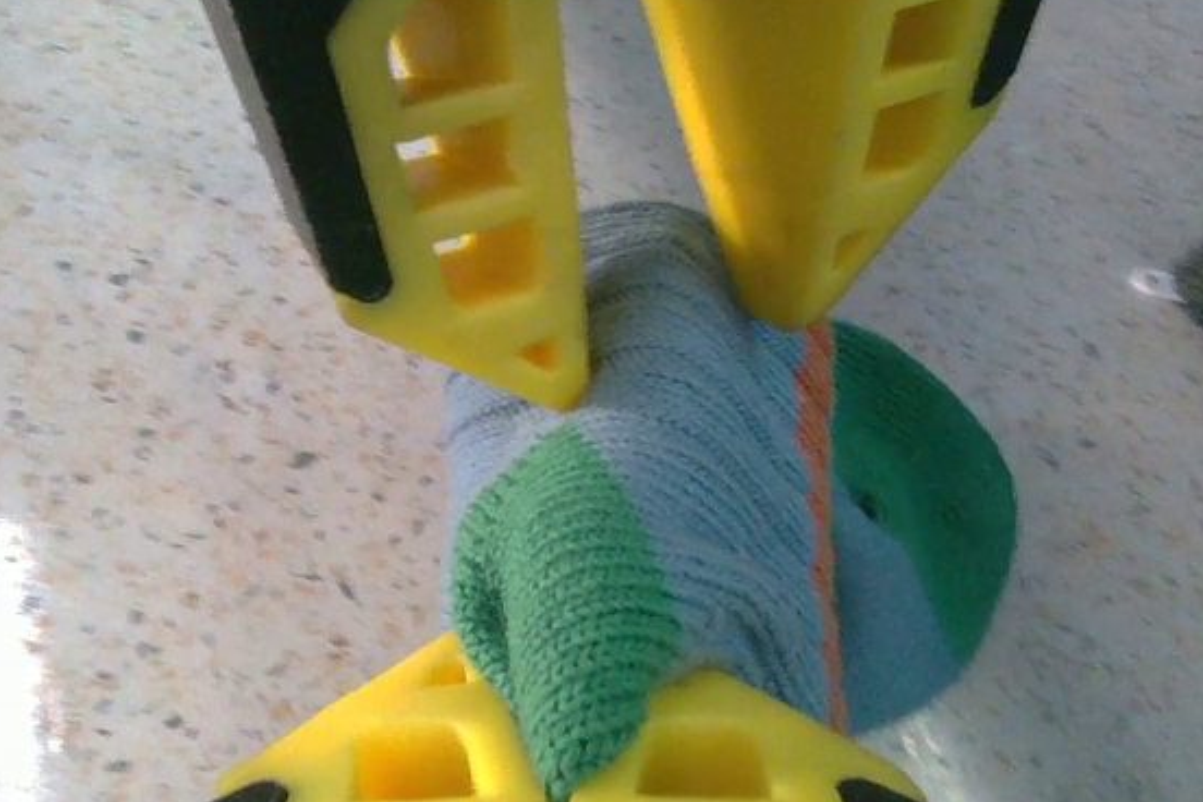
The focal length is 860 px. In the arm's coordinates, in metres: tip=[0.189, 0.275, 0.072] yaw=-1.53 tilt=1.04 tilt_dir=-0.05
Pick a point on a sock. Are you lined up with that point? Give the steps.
Sock: pixel (720, 484)
Where the gripper would land if lowered vertically: (560, 678)
Error right in the image ~ 0.016 m
Error up in the image ~ 0.017 m
Image right, in the arm's axes = (cos(yaw), sin(yaw)) = (cos(-1.53), sin(-1.53)) = (0.041, -0.999)
Image up, in the arm's axes = (-sin(yaw), cos(yaw)) = (0.999, 0.041)
Move = error right * image right + error up * image up = 0.016 * (0.041, -0.999) + 0.017 * (0.999, 0.041) = (0.018, -0.015) m
New position = tip + move = (0.189, 0.275) + (0.018, -0.015) = (0.207, 0.260) m
Distance to move = sqrt(0.018**2 + (-0.015)**2) = 0.023 m
Lined up (within 0.02 m)? 0.023 >= 0.02, so no
